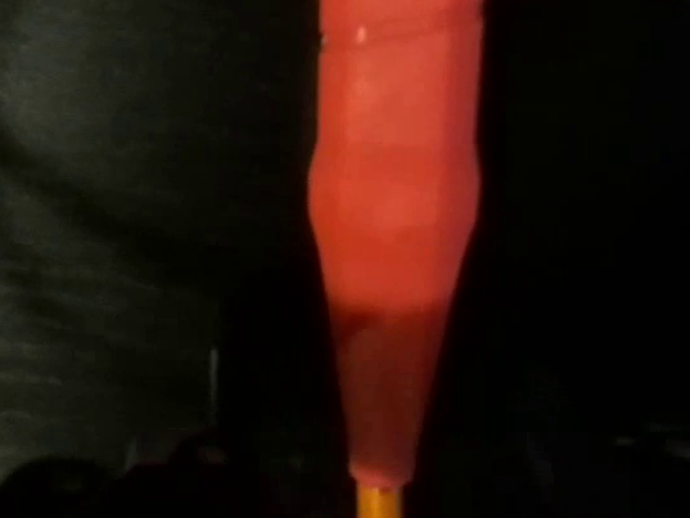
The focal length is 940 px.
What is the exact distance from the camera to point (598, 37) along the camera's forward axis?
0.167 m

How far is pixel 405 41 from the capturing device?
0.465 feet

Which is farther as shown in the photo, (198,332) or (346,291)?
(198,332)

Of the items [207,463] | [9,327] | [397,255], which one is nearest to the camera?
[207,463]

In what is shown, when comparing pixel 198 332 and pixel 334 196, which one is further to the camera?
pixel 198 332

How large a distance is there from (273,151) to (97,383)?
0.186ft

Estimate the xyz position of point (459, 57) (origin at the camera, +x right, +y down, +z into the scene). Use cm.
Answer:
(1.7, -3.0, 14.4)

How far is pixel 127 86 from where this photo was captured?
162 millimetres

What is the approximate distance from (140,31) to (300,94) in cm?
2.9

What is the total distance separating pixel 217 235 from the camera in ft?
0.562

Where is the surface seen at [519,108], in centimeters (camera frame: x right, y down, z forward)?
(3.0, -2.6, 16.9)

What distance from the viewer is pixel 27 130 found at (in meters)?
0.163

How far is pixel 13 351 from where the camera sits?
0.175 metres

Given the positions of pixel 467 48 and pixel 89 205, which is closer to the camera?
pixel 467 48

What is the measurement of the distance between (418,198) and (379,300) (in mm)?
17

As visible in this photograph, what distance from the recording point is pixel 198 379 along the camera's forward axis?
7.06 inches

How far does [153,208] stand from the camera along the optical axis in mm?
169

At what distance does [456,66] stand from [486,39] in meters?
0.023

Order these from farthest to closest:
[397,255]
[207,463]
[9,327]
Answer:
1. [9,327]
2. [397,255]
3. [207,463]

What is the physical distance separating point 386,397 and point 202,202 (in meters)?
0.048

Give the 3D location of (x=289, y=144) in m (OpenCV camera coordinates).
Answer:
(-0.010, -0.020, 0.167)

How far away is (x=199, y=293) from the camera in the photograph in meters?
0.174

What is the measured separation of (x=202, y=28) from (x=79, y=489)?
8.3cm
